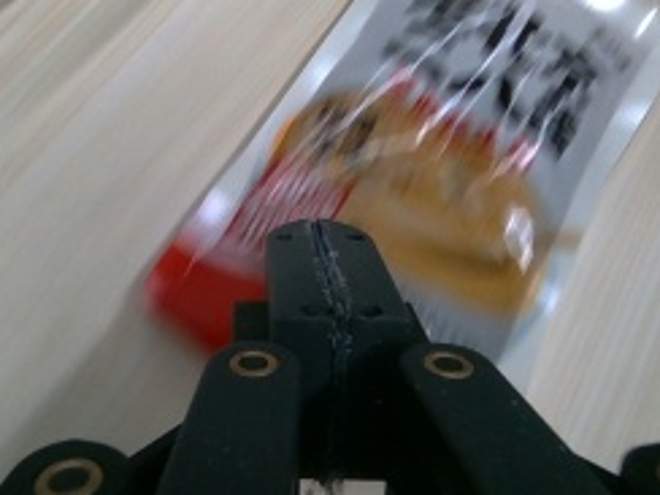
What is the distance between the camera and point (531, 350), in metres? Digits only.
0.164

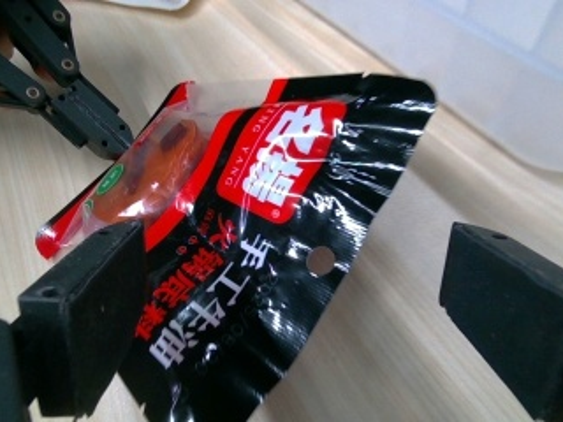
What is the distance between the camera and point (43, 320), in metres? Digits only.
0.058

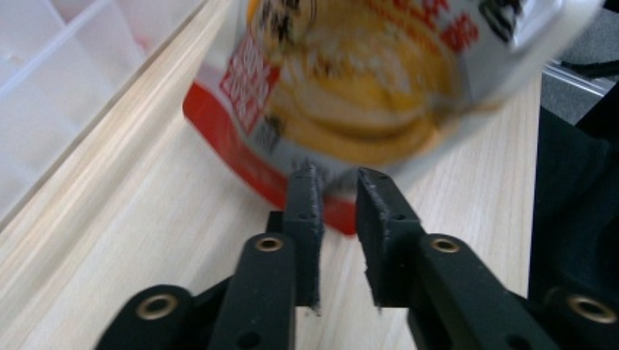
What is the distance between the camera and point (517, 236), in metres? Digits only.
0.161

